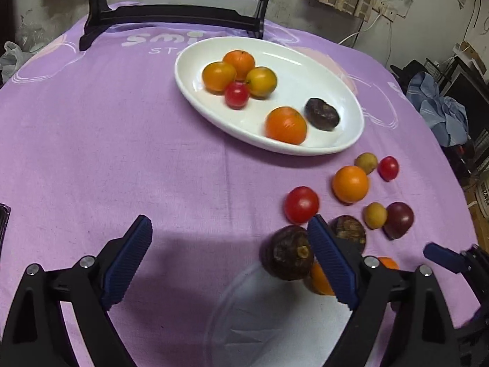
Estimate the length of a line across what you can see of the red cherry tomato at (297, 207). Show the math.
Actual size: about 3.1 cm
Opposite edges: (286, 217), (315, 192)
Apparent size = sqrt((315 - 286)^2 + (217 - 192)^2) = 38 px
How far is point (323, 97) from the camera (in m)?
0.296
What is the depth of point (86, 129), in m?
0.192
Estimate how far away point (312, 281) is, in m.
0.140
